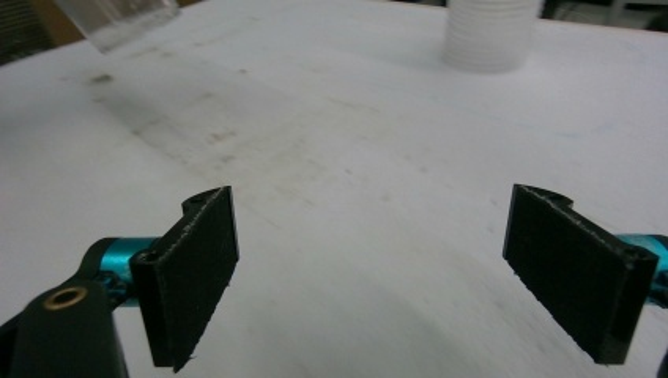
* **range to point (243,254):** 169 millimetres
* **range to point (237,33):** 426 millimetres
* **range to point (27,248):** 189 millimetres
* **range to point (73,210):** 208 millimetres
* **range to point (117,210):** 204 millimetres
* **range to point (19,262):** 181 millimetres
